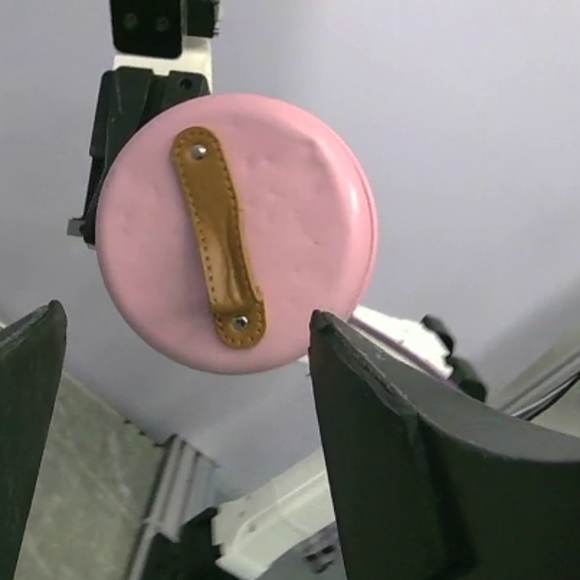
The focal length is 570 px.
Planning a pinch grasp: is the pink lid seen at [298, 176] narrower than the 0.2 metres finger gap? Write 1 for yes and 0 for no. 1
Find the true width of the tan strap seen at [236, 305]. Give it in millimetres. I'd say 16 millimetres.
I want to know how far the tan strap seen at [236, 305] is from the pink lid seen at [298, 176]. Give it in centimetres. It comes to 4.9 centimetres.
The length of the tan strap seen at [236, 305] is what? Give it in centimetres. 8.0 centimetres.
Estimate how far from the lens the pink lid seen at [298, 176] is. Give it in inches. 7.7 inches from the camera.
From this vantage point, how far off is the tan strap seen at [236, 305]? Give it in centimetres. 19.3 centimetres or so.
